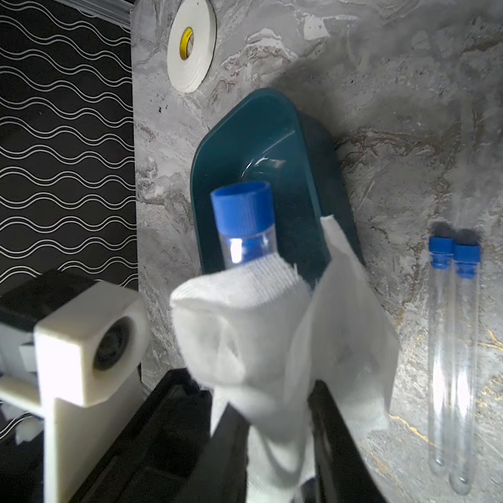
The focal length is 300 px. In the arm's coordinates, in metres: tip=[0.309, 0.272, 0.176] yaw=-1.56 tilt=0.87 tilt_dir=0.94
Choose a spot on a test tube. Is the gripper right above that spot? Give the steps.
Test tube: at (440, 281)
Going straight down, the gripper lands at: (446, 307)
Error right in the image ≈ -0.004 m
Error up in the image ≈ 0.017 m
Image right, in the arm's axes = (cos(yaw), sin(yaw)) = (cos(-1.56), sin(-1.56)) = (0.011, -1.000)
Image up, in the arm's axes = (-sin(yaw), cos(yaw)) = (1.000, 0.011)
Move = error right * image right + error up * image up = -0.004 * (0.011, -1.000) + 0.017 * (1.000, 0.011) = (0.017, 0.004) m
New position = tip + move = (0.309, 0.272) + (0.017, 0.004) = (0.326, 0.276) m
Distance to move = sqrt(0.017^2 + 0.004^2) = 0.017 m
Lined up (within 0.02 m)? 0.017 < 0.02, so yes
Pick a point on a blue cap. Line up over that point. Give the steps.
Blue cap: at (242, 203)
Going straight down, the gripper lands at: (446, 307)
Error right in the image ≈ -0.014 m
Error up in the image ≈ 0.058 m
Image right, in the arm's axes = (cos(yaw), sin(yaw)) = (cos(-1.56), sin(-1.56)) = (0.011, -1.000)
Image up, in the arm's axes = (-sin(yaw), cos(yaw)) = (1.000, 0.011)
Move = error right * image right + error up * image up = -0.014 * (0.011, -1.000) + 0.058 * (1.000, 0.011) = (0.058, 0.015) m
New position = tip + move = (0.309, 0.272) + (0.058, 0.015) = (0.367, 0.287) m
Distance to move = sqrt(0.058^2 + 0.015^2) = 0.060 m
Lined up before moving (within 0.02 m)? 0.060 >= 0.02, so no
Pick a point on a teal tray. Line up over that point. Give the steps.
Teal tray: at (267, 142)
Going straight down, the gripper lands at: (446, 307)
Error right in the image ≈ -0.172 m
Error up in the image ≈ 0.138 m
Image right, in the arm's axes = (cos(yaw), sin(yaw)) = (cos(-1.56), sin(-1.56)) = (0.011, -1.000)
Image up, in the arm's axes = (-sin(yaw), cos(yaw)) = (1.000, 0.011)
Move = error right * image right + error up * image up = -0.172 * (0.011, -1.000) + 0.138 * (1.000, 0.011) = (0.136, 0.174) m
New position = tip + move = (0.309, 0.272) + (0.136, 0.174) = (0.445, 0.446) m
Distance to move = sqrt(0.136^2 + 0.174^2) = 0.221 m
Lined up before moving (within 0.02 m)? 0.221 >= 0.02, so no
